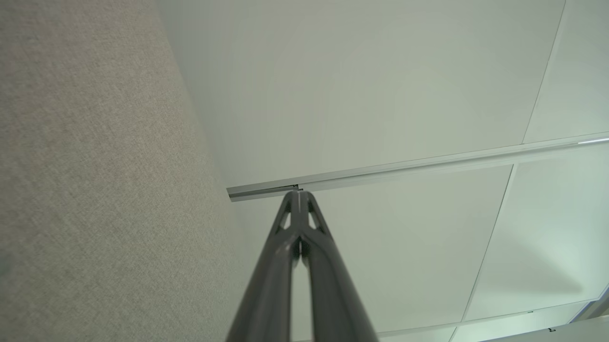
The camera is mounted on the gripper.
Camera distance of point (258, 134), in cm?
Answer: 68.5 cm
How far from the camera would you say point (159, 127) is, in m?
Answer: 0.264 m
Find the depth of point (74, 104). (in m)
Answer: 0.164 m
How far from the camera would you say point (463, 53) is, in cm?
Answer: 56.7 cm
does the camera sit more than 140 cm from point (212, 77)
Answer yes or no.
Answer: no
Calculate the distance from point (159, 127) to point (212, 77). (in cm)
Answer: 38.8 cm
